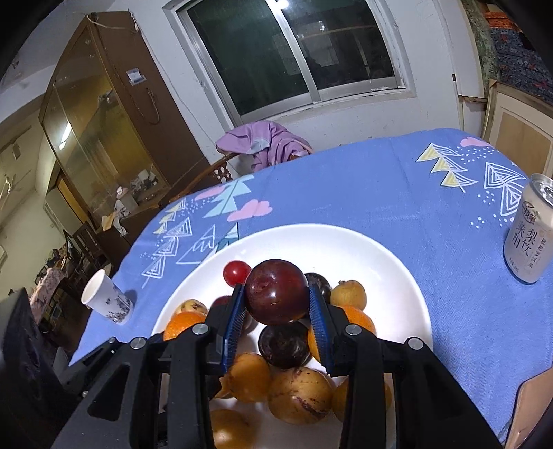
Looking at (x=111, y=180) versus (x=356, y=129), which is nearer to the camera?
(x=356, y=129)

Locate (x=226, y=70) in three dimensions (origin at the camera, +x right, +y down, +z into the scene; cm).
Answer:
(-33.2, -106.5, 103.9)

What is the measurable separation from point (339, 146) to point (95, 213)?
6.620 feet

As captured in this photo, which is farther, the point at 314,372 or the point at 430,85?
the point at 430,85

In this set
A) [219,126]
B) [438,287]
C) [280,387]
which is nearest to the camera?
[280,387]

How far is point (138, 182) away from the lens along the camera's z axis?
131.1cm

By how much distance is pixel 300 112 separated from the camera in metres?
1.106

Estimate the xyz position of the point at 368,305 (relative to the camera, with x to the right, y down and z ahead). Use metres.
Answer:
(0.076, 0.058, 0.161)

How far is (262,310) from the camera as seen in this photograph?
110 millimetres

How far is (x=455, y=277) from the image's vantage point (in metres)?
0.145

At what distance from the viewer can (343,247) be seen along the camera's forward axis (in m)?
0.198

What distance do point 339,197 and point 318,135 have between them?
98.9 cm

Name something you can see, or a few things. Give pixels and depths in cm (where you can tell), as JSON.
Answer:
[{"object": "dark red plum", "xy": [277, 292], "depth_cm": 10.9}, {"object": "drink can", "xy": [531, 231]}, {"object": "paper cup", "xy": [107, 302], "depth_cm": 24.5}, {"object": "big white plate", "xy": [380, 259], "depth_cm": 16.5}]

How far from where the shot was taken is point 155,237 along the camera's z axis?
0.461 metres

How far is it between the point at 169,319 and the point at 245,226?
0.186 meters

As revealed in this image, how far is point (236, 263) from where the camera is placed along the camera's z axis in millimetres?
223

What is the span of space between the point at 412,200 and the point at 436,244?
0.079 metres

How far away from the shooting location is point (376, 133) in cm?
102.2
